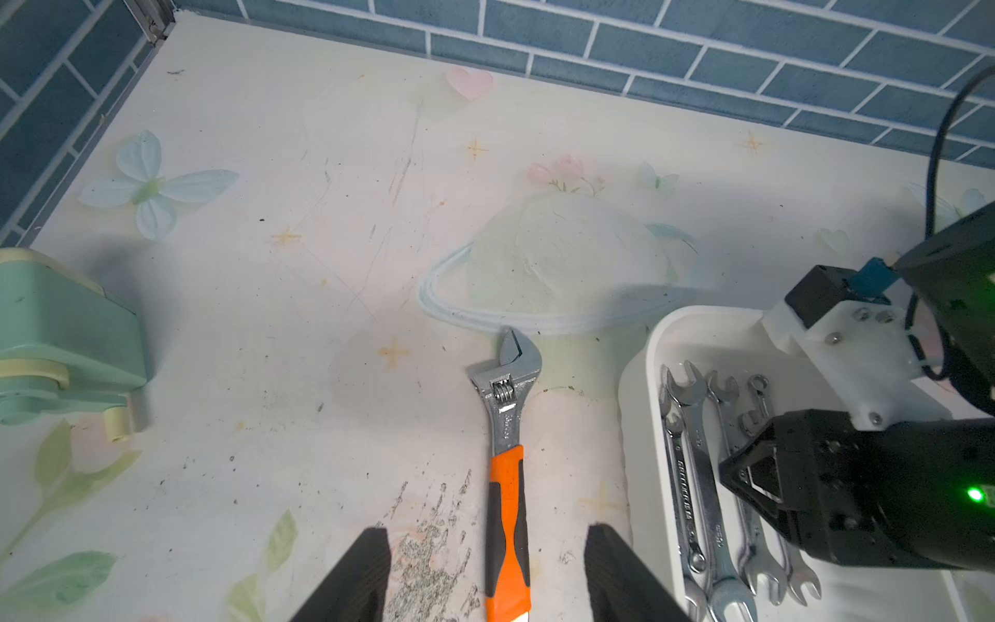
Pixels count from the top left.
I need to line up with the adjustable spanner located at column 506, row 409. How far sideways, in centimeters?
1.4 cm right

How far in front of the end effector tip, along its axis, is the adjustable spanner located at column 506, row 409, in centimeters?
14.1 cm

